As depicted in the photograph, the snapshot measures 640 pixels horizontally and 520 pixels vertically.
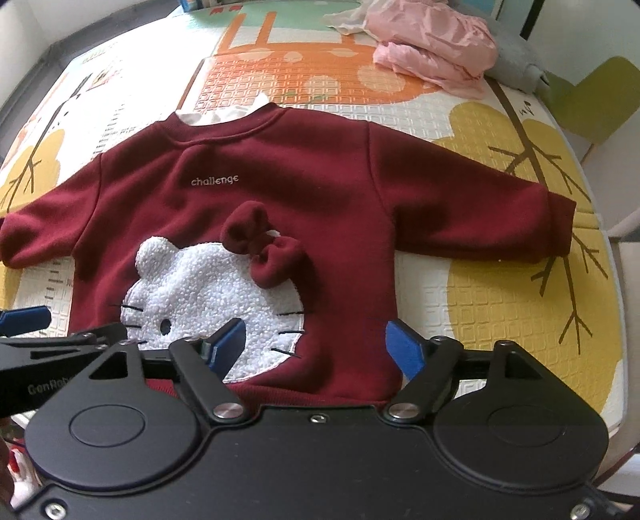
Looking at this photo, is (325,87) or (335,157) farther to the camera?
(325,87)

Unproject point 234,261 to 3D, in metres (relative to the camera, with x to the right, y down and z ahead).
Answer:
(-0.072, 0.003, 0.246)

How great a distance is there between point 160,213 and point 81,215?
0.365ft

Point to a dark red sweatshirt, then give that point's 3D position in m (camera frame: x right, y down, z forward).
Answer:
(320, 187), at (0.000, -0.059, 0.251)

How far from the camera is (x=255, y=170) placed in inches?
10.47

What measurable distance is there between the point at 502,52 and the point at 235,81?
0.445 meters

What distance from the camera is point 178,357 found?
77 mm

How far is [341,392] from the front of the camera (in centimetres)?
20.5

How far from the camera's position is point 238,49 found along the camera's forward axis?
39.6cm

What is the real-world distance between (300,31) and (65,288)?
0.526 meters

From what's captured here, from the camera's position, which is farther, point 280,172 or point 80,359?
point 280,172

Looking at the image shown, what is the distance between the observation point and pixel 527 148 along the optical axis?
0.311 m

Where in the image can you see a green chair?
(599, 92)

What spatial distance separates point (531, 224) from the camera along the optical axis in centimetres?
22.8

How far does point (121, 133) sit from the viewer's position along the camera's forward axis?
1.060 feet

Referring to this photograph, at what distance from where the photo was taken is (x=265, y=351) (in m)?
0.220

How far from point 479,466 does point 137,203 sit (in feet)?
1.083

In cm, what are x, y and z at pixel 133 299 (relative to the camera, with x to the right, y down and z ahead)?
(-16.8, 3.8, 23.3)

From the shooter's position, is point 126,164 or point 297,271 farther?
point 126,164
